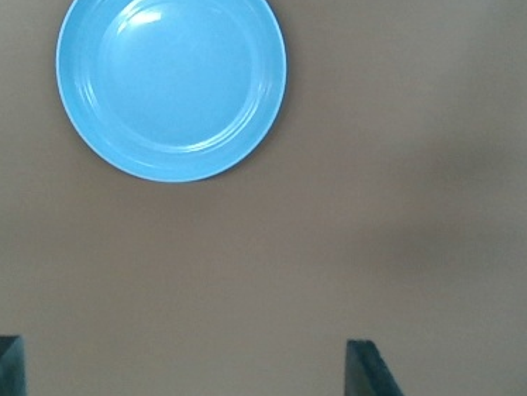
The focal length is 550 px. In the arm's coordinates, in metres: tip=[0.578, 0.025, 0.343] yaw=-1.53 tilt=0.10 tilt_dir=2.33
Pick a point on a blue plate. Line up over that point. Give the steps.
Blue plate: at (172, 66)
Going straight down, the gripper lands at: (237, 155)
Error right in the picture: about -0.057 m
Error up in the picture: about 0.078 m
Picture right, in the arm's axes = (cos(yaw), sin(yaw)) = (cos(-1.53), sin(-1.53)) = (0.041, -0.999)
Picture up, in the arm's axes = (-sin(yaw), cos(yaw)) = (0.999, 0.041)
Move = error right * picture right + error up * picture up = -0.057 * (0.041, -0.999) + 0.078 * (0.999, 0.041) = (0.076, 0.060) m
New position = tip + move = (0.578, 0.025) + (0.076, 0.060) = (0.654, 0.085) m
Length of the move = sqrt(0.076^2 + 0.060^2) = 0.097 m
Lined up already (within 0.02 m)? 0.097 >= 0.02, so no
